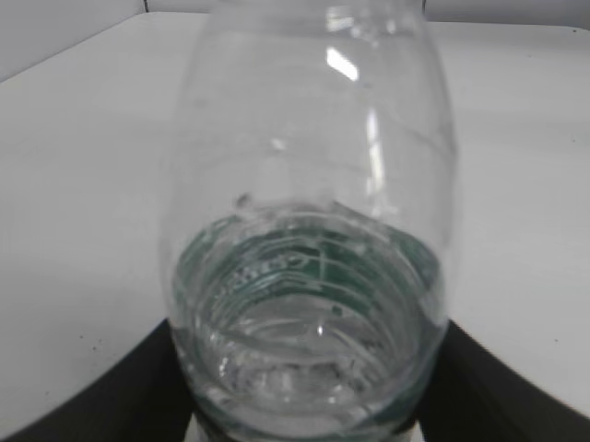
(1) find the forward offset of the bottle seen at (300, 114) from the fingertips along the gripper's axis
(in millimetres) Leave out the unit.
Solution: 270
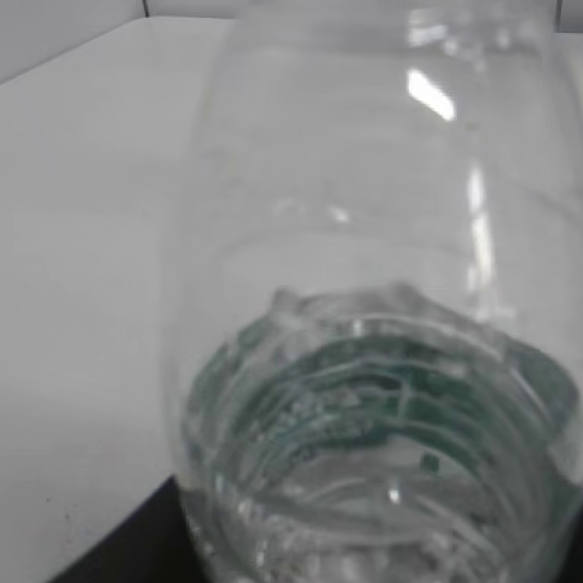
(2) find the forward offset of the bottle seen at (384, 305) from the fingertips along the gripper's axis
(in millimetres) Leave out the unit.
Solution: 155
